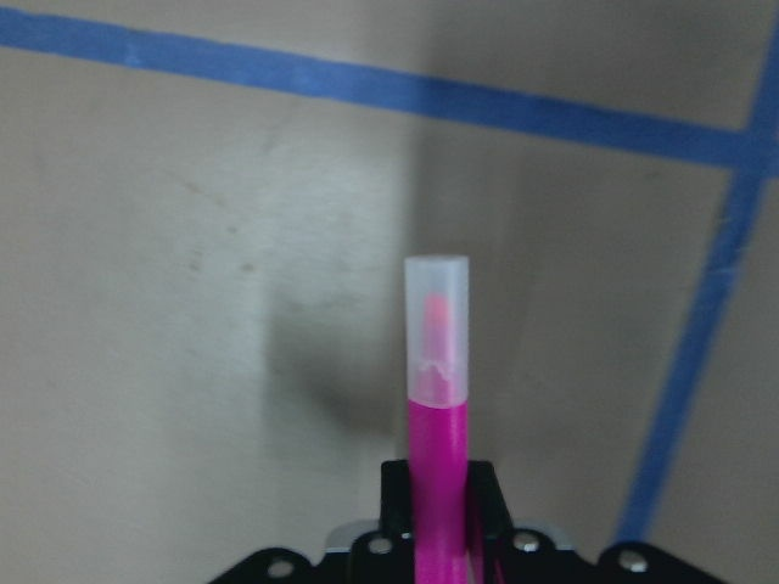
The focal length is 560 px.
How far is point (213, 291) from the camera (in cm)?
16.4
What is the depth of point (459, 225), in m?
0.158
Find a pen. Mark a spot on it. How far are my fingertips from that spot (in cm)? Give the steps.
Where the fingertips would meet: pixel (436, 496), depth ≈ 16.0 cm
Pen: pixel (436, 279), depth ≈ 13.3 cm
Forward = object depth - fingertip depth = 13.3 - 16.0 = -2.7 cm
Right of the fingertips ≈ -0.2 cm
Down from the fingertips ≈ -6.1 cm
Straight-line distance = √(forward² + right² + down²) = √((-2.7)² + (-0.2)² + (-6.1)²) = 6.7 cm
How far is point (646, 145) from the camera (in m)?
0.153
